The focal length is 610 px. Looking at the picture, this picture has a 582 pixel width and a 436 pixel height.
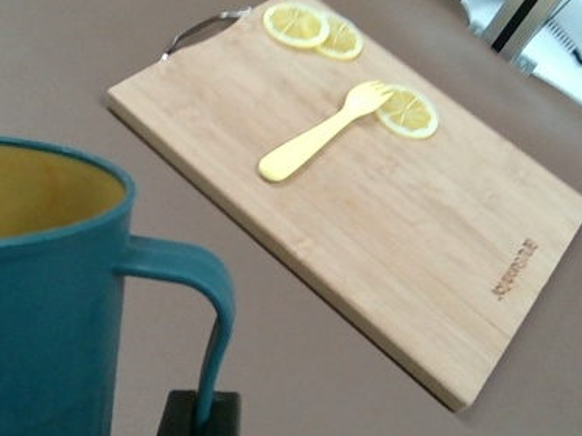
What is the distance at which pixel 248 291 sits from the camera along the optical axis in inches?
15.59

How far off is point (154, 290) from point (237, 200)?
0.085 metres

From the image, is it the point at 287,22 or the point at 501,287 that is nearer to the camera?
the point at 501,287

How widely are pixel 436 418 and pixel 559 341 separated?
126 mm

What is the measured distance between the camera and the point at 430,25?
60.8 cm

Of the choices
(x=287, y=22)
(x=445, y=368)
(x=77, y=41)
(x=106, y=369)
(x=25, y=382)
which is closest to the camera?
(x=25, y=382)

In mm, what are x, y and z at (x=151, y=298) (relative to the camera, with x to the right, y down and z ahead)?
(-88, 50, 373)

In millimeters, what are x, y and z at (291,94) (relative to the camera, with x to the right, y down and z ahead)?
(0, -100, 489)

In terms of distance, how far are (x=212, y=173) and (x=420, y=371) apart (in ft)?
0.625

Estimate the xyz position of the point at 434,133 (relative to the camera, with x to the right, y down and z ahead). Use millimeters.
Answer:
(119, -71, 514)

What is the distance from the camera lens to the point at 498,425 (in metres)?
0.398

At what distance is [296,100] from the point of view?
0.486 meters

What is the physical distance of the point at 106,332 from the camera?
12.7cm

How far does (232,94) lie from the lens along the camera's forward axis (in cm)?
47.0

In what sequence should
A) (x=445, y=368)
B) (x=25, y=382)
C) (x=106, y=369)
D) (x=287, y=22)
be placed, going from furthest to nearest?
(x=287, y=22), (x=445, y=368), (x=106, y=369), (x=25, y=382)

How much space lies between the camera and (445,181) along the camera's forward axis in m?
0.486

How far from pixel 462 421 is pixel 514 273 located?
0.120m

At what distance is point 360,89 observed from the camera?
1.641ft

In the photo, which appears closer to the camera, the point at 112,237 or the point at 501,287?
the point at 112,237

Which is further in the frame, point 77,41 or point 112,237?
point 77,41

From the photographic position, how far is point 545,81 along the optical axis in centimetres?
61.2

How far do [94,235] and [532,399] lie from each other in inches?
15.11

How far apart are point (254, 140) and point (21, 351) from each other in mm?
355
